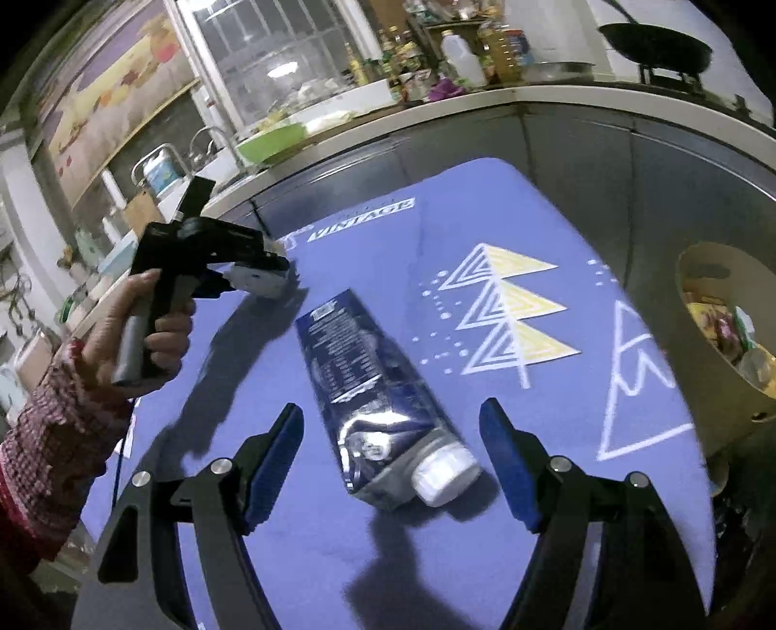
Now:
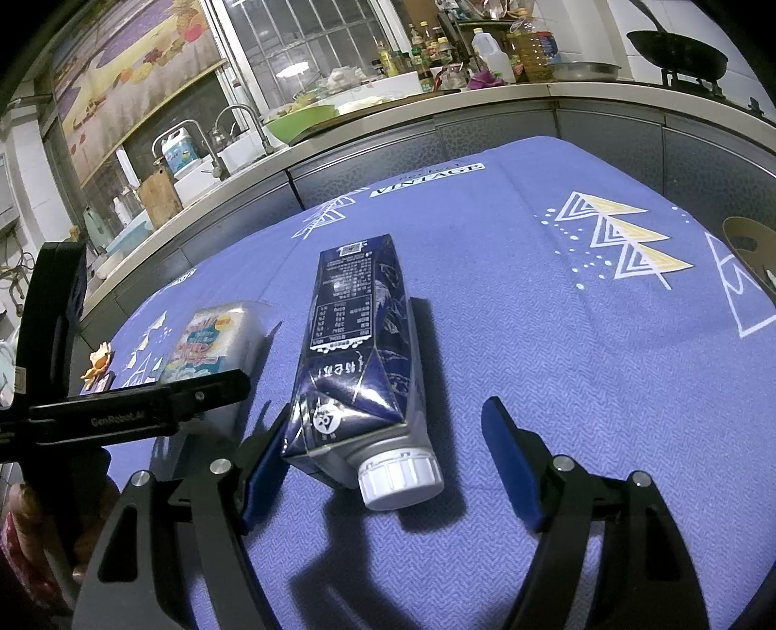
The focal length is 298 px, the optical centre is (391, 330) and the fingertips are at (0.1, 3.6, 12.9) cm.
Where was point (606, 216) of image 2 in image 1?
[497, 280]
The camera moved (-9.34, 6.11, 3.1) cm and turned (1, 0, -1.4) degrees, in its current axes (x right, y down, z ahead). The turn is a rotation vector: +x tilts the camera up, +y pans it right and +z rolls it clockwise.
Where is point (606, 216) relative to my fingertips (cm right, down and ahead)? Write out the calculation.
Same point in image 1: (497, 280)
Lens distortion: too large to triangulate
Depth by eye ≈ 18.3 cm
Right of the camera ≈ 17.5 cm
Down from the camera ≈ -9.3 cm
Offset = (right, down, depth) − fingertips = (17.5, -9.3, 18.3) − (0.1, 3.6, 12.9) = (17.4, -12.9, 5.4) cm
Between the fingers? no
